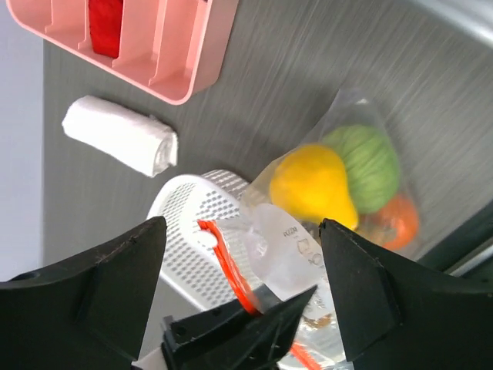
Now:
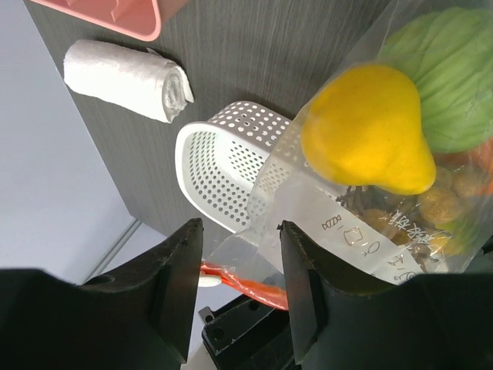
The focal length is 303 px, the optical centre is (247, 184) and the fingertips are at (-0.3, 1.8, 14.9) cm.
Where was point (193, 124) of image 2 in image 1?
[186, 175]
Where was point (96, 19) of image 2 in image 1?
[134, 81]
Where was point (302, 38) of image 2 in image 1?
[281, 132]
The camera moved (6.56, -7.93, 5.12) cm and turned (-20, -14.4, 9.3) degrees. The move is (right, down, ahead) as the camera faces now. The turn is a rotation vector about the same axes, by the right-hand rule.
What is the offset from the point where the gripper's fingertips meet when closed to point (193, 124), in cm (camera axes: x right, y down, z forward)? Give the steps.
Same point in image 1: (186, 175)
Lens distortion: small
Without the rotation = (186, 175) rotated by (20, 14.4, -9.3) degrees = (252, 69)
Disparity in x = 252 − 193 = 59 px
Pixels from centre = 252 − 247 = 5 px
Depth = (focal length × move right − pixels from centre × move ahead) ÷ disparity = (303 × 6.56 − 5 × 5.12) ÷ 59 = (1987.68 − 25.6) ÷ 59 = 1962.08 ÷ 59 = 33.3 cm
Right of the camera = (x − centre x) × depth ÷ focal length = (193 − 247) × 33.3 ÷ 303 = -5.9 cm
Down from the camera = (y − centre y) × depth ÷ focal length = (124 − 184) × 33.3 ÷ 303 = -6.6 cm
From the fingertips = (right, down, depth) − fingertips = (-5.9, -6.6, 33.3) − (-0.3, 1.8, 14.9) = (-5.6, -8.4, 18.4) cm
Is that point where the fingertips would close? no
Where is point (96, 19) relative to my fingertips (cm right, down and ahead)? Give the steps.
Same point in image 1: (134, 81)
Lens distortion: small
Without the rotation = (134, 81) rotated by (20, 14.4, -9.3) degrees = (177, -27)
Disparity in x = 177 − 96 = 81 px
Pixels from centre = 177 − 247 = -70 px
Depth = (focal length × move right − pixels from centre × move ahead) ÷ disparity = (303 × 6.56 − (-70) × 5.12) ÷ 81 = (1987.68 − (-358.4)) ÷ 81 = 2346.08 ÷ 81 = 29.0 cm
Right of the camera ≈ -14.7 cm
Down from the camera ≈ -16.0 cm
From the fingertips = (right, down, depth) − fingertips = (-14.7, -16.0, 29.0) − (-0.3, 1.8, 14.9) = (-14.4, -17.8, 14.1) cm
Is that point where the fingertips would close? no
